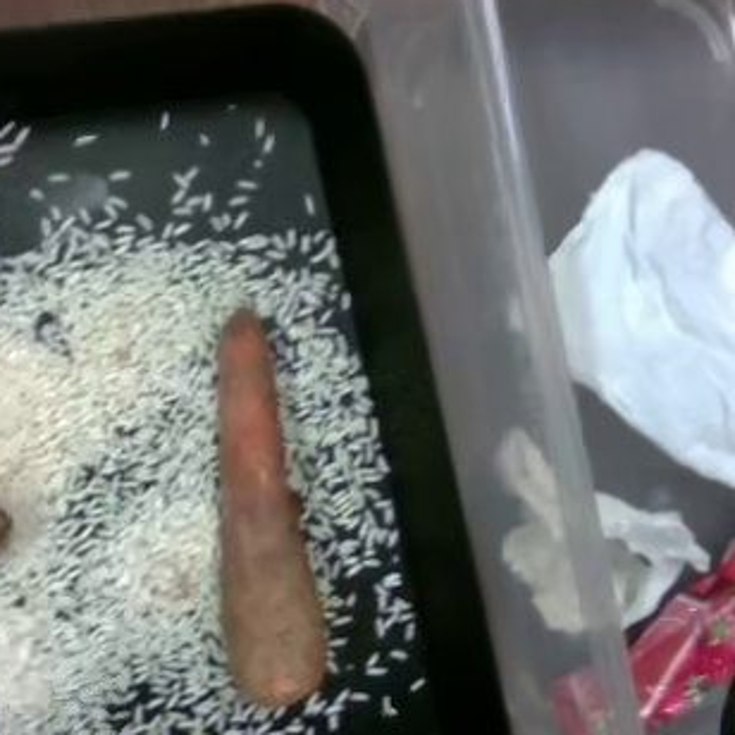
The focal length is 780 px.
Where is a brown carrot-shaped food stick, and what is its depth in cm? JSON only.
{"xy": [270, 604], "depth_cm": 23.8}
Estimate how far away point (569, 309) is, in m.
0.287
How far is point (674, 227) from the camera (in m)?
0.298
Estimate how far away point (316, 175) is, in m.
0.277
